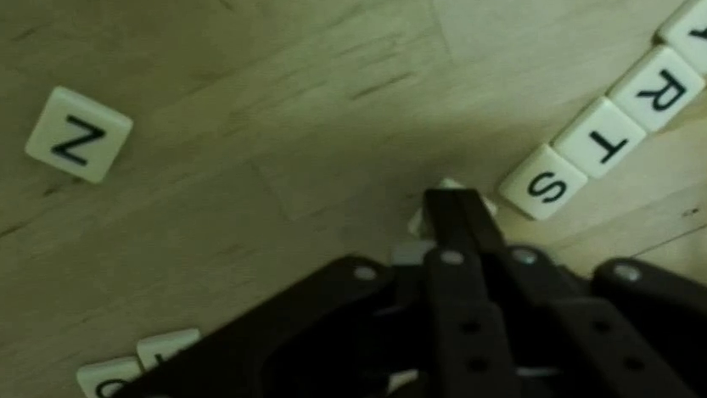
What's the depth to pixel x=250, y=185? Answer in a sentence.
It's roughly 16.2 cm from the lens.
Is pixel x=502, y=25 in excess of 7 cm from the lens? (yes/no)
yes
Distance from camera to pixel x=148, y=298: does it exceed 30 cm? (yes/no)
no
